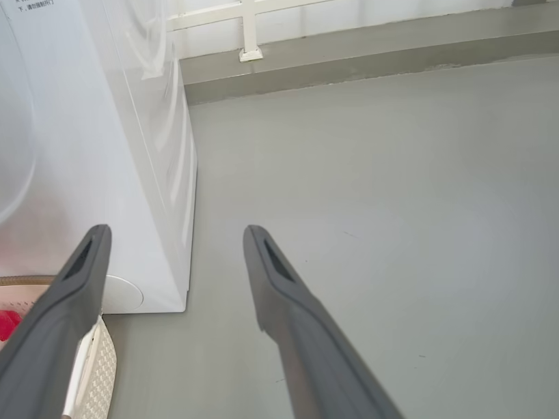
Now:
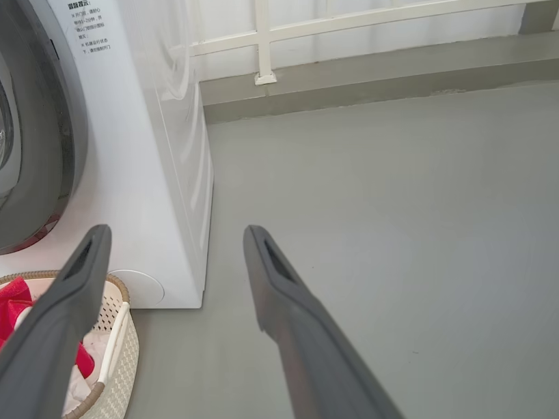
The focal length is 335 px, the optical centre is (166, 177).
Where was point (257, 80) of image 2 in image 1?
[242, 56]
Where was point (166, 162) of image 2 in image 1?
[137, 150]
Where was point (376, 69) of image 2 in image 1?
[366, 44]
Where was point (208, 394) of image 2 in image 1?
[194, 410]
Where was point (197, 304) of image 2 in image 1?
[180, 306]
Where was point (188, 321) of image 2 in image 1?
[170, 326]
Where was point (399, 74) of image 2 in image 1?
[391, 48]
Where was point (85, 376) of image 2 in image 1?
hidden
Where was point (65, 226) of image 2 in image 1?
[23, 228]
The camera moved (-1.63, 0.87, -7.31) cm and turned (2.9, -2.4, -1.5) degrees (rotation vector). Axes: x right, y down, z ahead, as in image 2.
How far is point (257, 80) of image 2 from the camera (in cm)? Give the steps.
Match in image 1: (242, 56)
Lens distortion: small
Without the rotation = (242, 56) rotated by (-2.9, 2.4, 1.5) degrees = (258, 76)
Disparity in y = 76 - 80 = -4 px, too small to triangulate
Estimated depth ≈ 121.9 cm
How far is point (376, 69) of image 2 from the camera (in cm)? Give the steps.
Match in image 1: (366, 44)
Lens distortion: small
Without the rotation = (366, 44) rotated by (-2.9, 2.4, 1.5) degrees = (385, 66)
Disparity in x = 385 - 376 = 9 px, too small to triangulate
Estimated depth ≈ 112.4 cm
